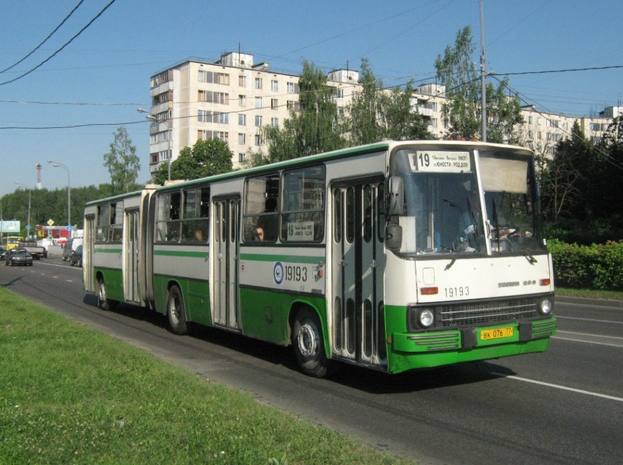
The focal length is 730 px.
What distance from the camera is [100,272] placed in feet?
64.2

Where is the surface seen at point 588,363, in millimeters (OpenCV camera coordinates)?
(3895, 1841, 10219)

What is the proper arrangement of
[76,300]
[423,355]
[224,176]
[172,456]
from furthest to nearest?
[76,300]
[224,176]
[423,355]
[172,456]

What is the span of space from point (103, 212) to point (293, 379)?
36.6ft

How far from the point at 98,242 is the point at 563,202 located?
104ft

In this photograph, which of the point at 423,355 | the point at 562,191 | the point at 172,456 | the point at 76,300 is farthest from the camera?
the point at 562,191

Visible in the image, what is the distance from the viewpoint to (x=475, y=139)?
9.16m

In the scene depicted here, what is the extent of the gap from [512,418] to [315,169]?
4.11 m

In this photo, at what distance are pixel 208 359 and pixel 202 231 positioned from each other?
2.61m

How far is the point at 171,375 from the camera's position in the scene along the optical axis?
890 cm

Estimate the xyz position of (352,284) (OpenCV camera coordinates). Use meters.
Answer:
(0.50, 0.63, 8.78)

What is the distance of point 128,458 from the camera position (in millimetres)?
5500

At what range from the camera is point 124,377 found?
8.62 meters

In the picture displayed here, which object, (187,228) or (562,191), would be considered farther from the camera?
(562,191)

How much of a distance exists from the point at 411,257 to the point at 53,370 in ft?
15.4

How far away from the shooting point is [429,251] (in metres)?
8.05

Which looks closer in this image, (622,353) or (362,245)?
(362,245)

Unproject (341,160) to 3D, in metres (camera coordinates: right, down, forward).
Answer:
(0.37, -0.90, 9.12)

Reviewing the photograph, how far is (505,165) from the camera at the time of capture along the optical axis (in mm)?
8828

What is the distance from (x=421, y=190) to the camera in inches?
322

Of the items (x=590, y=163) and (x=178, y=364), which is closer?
(x=178, y=364)

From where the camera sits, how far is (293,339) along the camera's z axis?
10086 millimetres

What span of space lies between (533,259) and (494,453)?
3.15m
